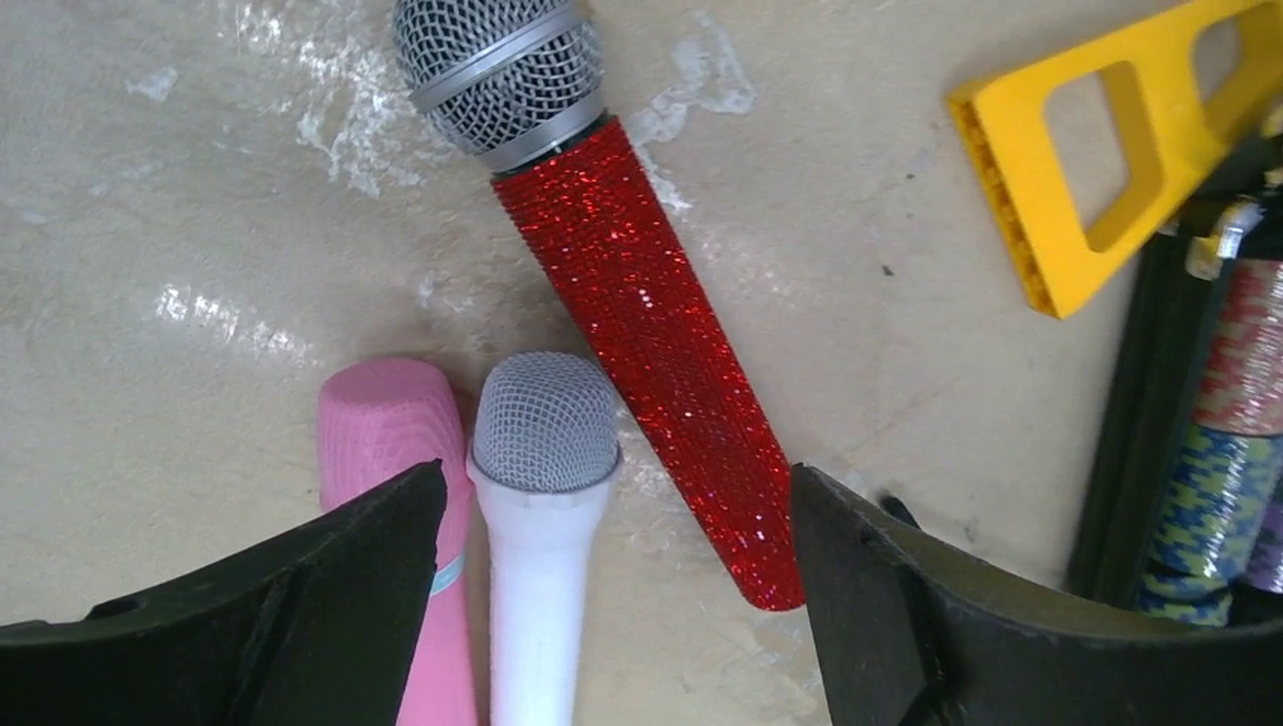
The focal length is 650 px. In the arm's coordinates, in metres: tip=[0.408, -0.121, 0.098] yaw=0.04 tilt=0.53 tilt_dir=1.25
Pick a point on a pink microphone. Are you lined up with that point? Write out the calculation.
Pink microphone: at (389, 427)
Spot straight below the gripper: (590, 400)
Offset right in the picture ≈ -0.056 m
Offset up in the picture ≈ -0.004 m
Picture right, in the arm's axes = (cos(yaw), sin(yaw)) = (cos(0.04), sin(0.04)) = (0.999, 0.040)
Picture up, in the arm's axes = (-sin(yaw), cos(yaw)) = (-0.040, 0.999)
Move = offset right × picture right + offset up × picture up = -0.056 × (0.999, 0.040) + (-0.004) × (-0.040, 0.999) = (-0.056, -0.006) m
Goal = tip + move = (0.408, -0.121) + (-0.056, -0.006) = (0.352, -0.127) m
Length of the move = √((-0.056)² + (-0.006)²) = 0.056 m
Lined up (within 0.02 m)? 0.056 ≥ 0.02, so no
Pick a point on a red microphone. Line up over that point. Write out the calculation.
Red microphone: at (501, 59)
Spot straight below the gripper: (590, 400)
Offset right in the picture ≈ -0.020 m
Offset up in the picture ≈ 0.089 m
Picture right, in the arm's axes = (cos(yaw), sin(yaw)) = (cos(0.04), sin(0.04)) = (0.999, 0.040)
Picture up, in the arm's axes = (-sin(yaw), cos(yaw)) = (-0.040, 0.999)
Move = offset right × picture right + offset up × picture up = -0.020 × (0.999, 0.040) + 0.089 × (-0.040, 0.999) = (-0.024, 0.088) m
Goal = tip + move = (0.408, -0.121) + (-0.024, 0.088) = (0.384, -0.033) m
Length of the move = √((-0.024)² + 0.088²) = 0.091 m
Already lined up (within 0.02 m)? 0.091 ≥ 0.02, so no
